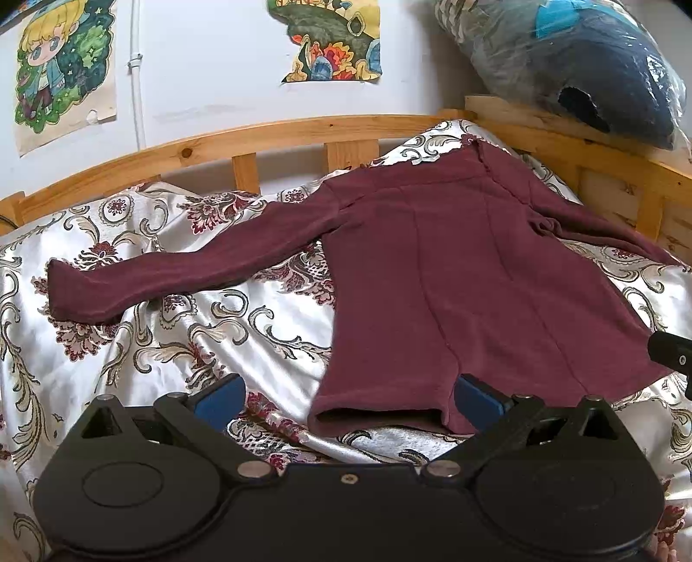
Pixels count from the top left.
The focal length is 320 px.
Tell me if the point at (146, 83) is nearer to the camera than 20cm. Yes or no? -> no
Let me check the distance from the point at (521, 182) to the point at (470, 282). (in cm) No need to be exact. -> 27
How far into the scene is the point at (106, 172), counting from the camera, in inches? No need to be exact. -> 17
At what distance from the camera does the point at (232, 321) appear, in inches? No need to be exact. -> 13
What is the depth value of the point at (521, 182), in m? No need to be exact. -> 0.49
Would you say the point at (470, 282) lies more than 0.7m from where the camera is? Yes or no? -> no
